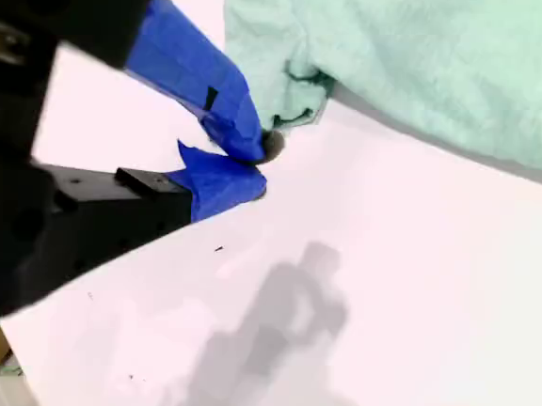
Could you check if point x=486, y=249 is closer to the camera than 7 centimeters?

nope

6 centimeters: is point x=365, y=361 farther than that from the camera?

yep

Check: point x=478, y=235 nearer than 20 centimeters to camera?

yep

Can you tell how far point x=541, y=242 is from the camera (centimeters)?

13.7 centimeters

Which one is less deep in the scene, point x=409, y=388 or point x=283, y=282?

point x=409, y=388

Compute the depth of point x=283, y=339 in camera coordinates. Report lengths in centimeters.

16.8 centimeters

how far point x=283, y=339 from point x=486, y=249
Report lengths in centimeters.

8.8 centimeters

